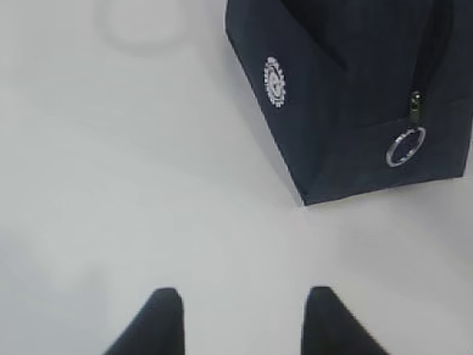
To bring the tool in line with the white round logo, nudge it right.
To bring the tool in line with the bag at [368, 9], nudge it right.
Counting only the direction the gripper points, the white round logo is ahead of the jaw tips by 305 mm.
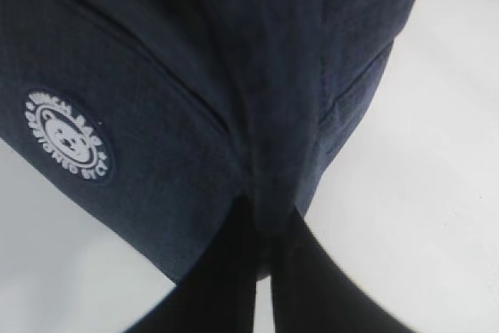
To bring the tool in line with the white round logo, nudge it left.
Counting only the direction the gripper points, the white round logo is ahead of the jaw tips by 33 mm.
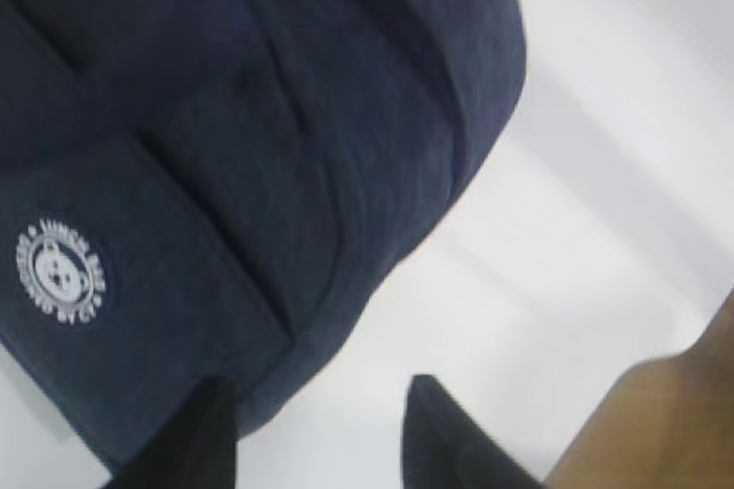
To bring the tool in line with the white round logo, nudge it left.
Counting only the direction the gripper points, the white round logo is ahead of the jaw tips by 108 mm.
